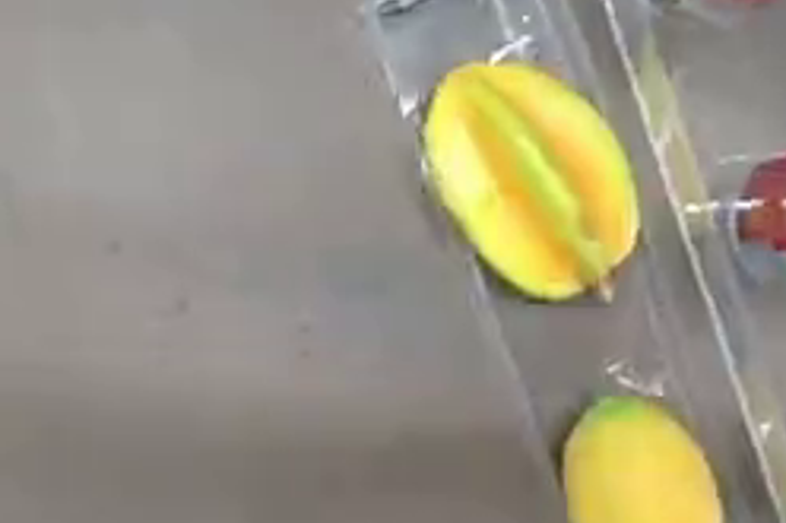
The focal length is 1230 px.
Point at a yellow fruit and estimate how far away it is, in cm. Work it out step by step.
Position in the image: (530, 172)
Endpoints: (457, 70), (605, 277)
Size in pixels = √((605 - 457)² + (277 - 70)²) = 254 px
Physical size ≈ 10.0 cm
Distance = focal length · physical size / size in pixels = 1230 · 10.0 / 254 = 48.4 cm
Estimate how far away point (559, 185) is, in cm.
46.9
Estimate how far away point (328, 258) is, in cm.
54.0
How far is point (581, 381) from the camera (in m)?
0.549
